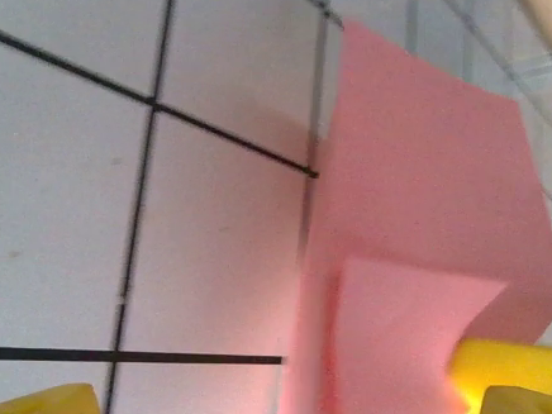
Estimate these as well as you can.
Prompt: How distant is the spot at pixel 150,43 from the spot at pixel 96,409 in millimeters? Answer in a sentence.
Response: I get 156 millimetres.

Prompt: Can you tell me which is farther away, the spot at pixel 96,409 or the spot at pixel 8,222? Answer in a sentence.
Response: The spot at pixel 8,222 is farther.

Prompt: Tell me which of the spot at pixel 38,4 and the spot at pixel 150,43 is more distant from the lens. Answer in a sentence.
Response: That would be the spot at pixel 150,43.

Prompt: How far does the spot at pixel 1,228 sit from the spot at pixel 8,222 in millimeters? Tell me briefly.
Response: About 3 millimetres, straight-line.

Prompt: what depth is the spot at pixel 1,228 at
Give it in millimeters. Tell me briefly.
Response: Roughly 159 millimetres.

